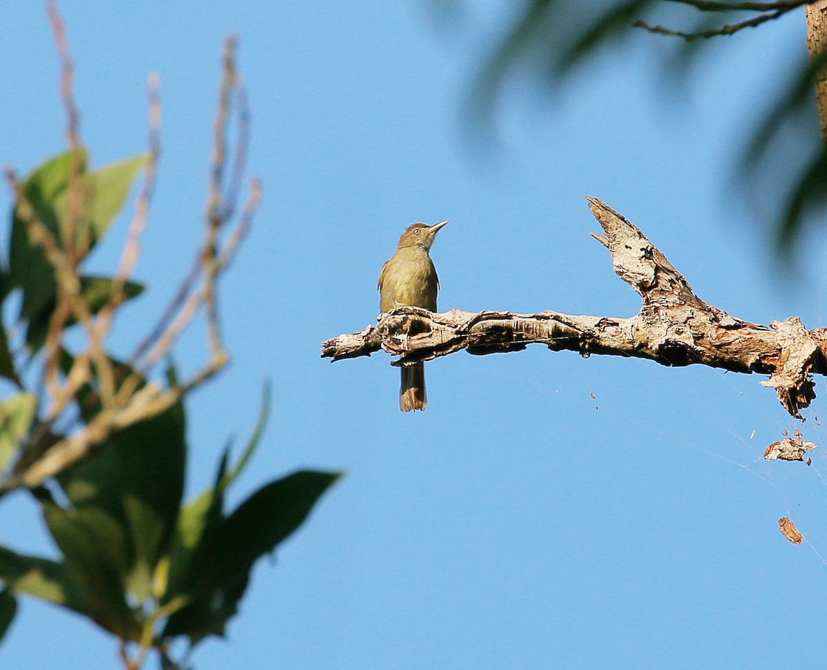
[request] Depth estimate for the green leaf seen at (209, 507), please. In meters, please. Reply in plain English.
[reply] The z-distance from the camera to the green leaf seen at (209, 507) is 0.915 meters.
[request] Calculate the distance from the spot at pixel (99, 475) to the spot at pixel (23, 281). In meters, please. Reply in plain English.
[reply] Between the spot at pixel (99, 475) and the spot at pixel (23, 281), the distance is 0.137 meters.
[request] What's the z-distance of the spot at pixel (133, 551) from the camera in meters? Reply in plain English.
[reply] The distance from the camera to the spot at pixel (133, 551) is 0.906 meters.
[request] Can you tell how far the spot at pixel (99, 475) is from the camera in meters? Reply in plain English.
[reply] The distance from the camera to the spot at pixel (99, 475) is 0.903 meters.
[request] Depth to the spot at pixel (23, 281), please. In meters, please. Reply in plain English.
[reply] From where the picture was taken, the spot at pixel (23, 281) is about 0.888 meters away.
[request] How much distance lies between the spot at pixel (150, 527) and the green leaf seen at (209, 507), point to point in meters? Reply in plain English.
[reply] The actual distance between the spot at pixel (150, 527) and the green leaf seen at (209, 507) is close to 0.041 meters.
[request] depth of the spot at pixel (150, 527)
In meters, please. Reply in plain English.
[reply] From where the picture was taken, the spot at pixel (150, 527) is about 0.905 meters away.
